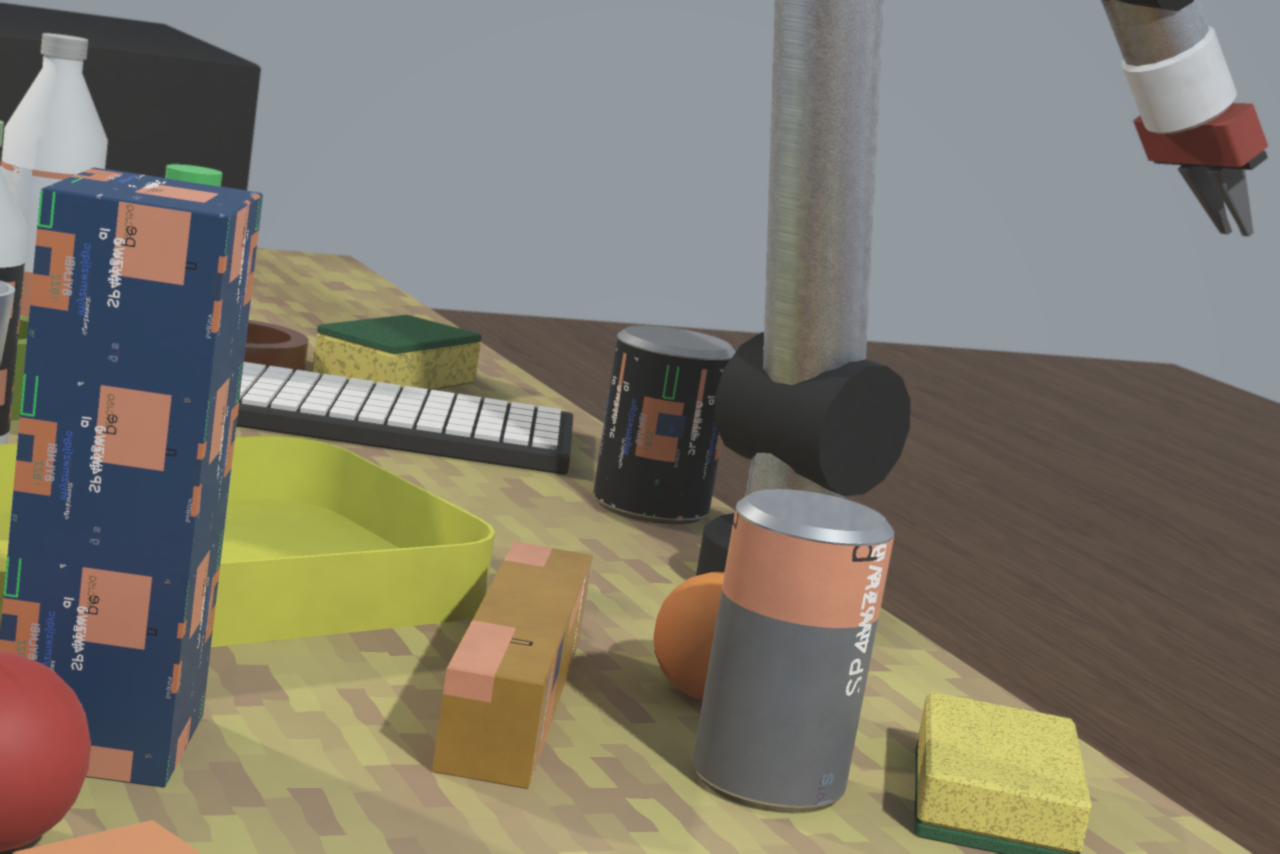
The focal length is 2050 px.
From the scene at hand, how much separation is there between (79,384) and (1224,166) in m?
0.84

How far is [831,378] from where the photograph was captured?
1.07 metres

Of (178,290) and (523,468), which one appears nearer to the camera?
(178,290)

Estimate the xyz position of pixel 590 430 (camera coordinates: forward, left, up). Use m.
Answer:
(1.468, 0.036, -0.003)

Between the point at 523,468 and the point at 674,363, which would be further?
the point at 523,468

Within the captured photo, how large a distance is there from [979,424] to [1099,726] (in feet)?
7.60

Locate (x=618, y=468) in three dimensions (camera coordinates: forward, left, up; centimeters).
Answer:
(124.8, 1.3, -2.5)

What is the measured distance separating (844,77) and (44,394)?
461mm

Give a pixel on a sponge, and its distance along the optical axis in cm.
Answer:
[398,352], 146.3 cm

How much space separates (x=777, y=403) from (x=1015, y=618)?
2.75 metres

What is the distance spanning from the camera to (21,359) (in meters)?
1.24

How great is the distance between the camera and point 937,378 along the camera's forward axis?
19.938 feet

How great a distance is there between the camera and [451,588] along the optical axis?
1006 millimetres

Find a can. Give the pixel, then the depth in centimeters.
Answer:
(791, 649), 82.2 centimeters

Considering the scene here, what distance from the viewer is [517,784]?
0.82 metres

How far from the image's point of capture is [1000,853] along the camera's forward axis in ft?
2.74

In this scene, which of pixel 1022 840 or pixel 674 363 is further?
pixel 674 363

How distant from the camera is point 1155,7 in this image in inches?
49.66

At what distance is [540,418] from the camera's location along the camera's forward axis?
4.606 feet
